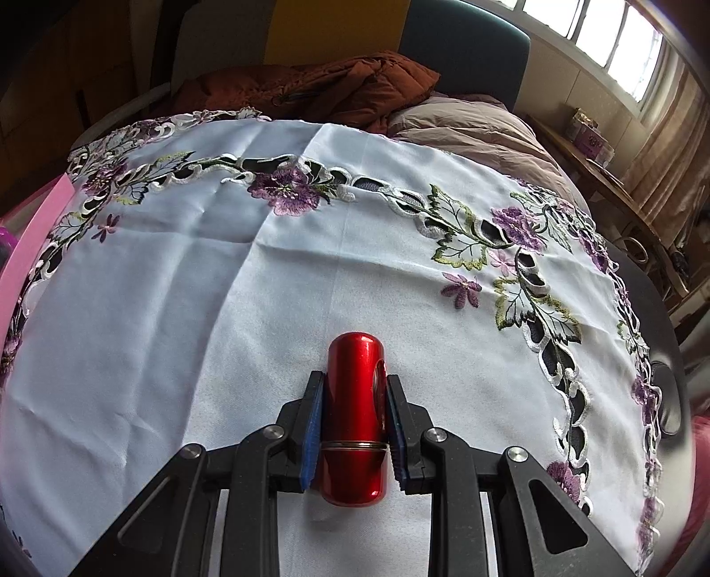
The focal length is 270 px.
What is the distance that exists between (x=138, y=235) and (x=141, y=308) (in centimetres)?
6.5

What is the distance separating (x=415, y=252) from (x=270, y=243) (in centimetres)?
9.3

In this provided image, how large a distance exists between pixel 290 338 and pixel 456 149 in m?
0.387

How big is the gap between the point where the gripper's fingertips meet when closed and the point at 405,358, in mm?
29

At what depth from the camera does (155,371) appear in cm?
10.6

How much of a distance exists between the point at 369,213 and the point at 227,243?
10.0cm

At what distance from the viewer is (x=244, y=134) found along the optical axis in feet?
0.758

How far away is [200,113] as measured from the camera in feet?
0.840

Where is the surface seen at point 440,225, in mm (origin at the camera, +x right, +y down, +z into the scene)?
(67, -65, 194)

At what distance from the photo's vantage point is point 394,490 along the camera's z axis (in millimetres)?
101

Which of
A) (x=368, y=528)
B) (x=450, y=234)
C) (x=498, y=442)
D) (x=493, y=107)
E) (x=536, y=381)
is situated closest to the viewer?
(x=368, y=528)

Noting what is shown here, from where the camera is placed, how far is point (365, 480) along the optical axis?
0.293 ft

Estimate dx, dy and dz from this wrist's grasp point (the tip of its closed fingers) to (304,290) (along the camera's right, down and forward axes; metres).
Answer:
(-0.027, -0.047, 0.016)

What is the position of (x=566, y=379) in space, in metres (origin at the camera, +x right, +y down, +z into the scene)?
(0.148, 0.048, 0.143)

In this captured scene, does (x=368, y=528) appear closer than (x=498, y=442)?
Yes

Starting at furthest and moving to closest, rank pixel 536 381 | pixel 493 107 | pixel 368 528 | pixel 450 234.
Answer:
pixel 493 107 > pixel 450 234 > pixel 536 381 > pixel 368 528

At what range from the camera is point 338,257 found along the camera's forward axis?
0.528ft

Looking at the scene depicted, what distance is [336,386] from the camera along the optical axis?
0.106m

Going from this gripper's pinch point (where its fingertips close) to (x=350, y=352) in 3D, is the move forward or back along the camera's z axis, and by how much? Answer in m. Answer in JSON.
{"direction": "back", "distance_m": 0.018}

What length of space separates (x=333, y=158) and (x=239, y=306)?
0.164 meters

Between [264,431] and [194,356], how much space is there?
0.209 feet

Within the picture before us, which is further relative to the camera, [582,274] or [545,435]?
[582,274]

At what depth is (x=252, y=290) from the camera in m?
0.140

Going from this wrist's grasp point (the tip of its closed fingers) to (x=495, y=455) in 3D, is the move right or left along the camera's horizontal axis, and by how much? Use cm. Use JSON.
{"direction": "right", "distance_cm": 4.5}

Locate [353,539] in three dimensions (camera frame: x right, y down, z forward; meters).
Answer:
(0.000, 0.097, 0.085)

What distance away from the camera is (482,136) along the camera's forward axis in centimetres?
35.0

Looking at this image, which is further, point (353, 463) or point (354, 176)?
point (354, 176)
